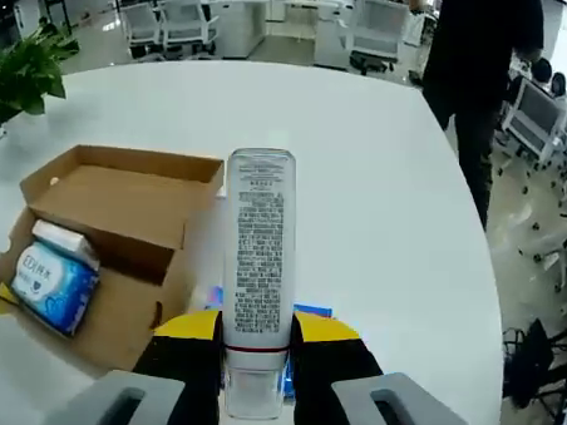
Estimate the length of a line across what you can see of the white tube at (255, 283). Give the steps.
Physical span ≈ 2.6 cm
Endpoints: (224, 283), (293, 284)
Span in pixels = √((293 - 224)² + (284 - 283)²) = 69 px
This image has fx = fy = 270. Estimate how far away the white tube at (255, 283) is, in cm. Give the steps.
Depth = focal length · physical span / span in pixels = 270 · 2.6 / 69 = 10.2 cm
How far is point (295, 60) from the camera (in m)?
2.736
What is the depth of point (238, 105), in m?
0.637
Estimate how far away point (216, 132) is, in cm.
56.4
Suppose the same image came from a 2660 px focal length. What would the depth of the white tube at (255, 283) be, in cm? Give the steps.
Depth = focal length · physical span / span in pixels = 2660 · 2.6 / 69 = 100.2 cm
